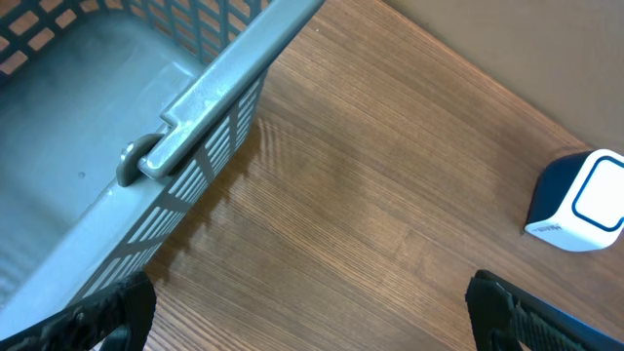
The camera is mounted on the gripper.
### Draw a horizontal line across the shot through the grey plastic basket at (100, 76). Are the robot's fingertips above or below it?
below

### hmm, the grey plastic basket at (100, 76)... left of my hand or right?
left

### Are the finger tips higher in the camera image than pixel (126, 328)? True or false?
true

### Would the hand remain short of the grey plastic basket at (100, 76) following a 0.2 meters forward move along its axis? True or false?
true

